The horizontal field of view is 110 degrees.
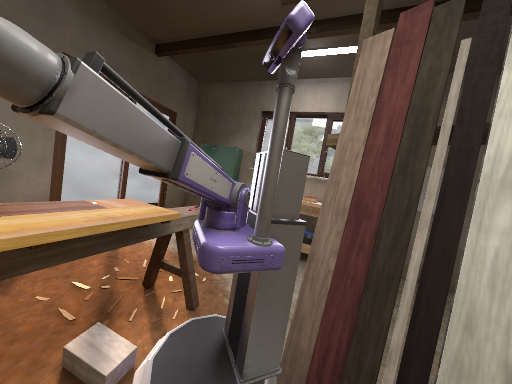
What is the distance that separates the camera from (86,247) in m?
0.737

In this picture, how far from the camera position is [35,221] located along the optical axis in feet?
1.971

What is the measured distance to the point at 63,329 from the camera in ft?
3.522

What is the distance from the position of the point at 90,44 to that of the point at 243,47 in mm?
1854

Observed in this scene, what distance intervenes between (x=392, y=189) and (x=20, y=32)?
39.53 inches

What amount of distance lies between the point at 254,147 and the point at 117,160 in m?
3.324

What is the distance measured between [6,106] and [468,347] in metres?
3.391

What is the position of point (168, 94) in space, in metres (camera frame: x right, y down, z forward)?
(-1.545, -1.722, 3.185)

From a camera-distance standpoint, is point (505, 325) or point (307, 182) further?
point (307, 182)

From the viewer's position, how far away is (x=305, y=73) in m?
2.929

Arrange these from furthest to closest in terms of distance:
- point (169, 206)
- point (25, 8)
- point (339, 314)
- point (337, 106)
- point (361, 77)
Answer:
1. point (169, 206)
2. point (337, 106)
3. point (25, 8)
4. point (361, 77)
5. point (339, 314)

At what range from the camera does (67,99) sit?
0.205m

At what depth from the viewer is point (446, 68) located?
74.3 centimetres

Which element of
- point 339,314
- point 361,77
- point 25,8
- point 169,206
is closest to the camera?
point 339,314

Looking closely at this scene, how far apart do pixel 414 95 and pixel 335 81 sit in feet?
8.475

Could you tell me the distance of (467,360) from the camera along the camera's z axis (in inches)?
21.61

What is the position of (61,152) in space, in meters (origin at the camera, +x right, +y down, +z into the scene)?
(-2.258, -0.459, 2.093)

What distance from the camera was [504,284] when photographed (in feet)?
1.761

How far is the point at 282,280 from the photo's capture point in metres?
0.730

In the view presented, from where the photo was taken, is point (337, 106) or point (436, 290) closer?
point (436, 290)

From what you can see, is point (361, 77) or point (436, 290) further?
point (361, 77)

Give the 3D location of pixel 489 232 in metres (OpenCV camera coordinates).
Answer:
(0.747, 0.130, 0.577)

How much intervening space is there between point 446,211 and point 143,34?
3.873 m
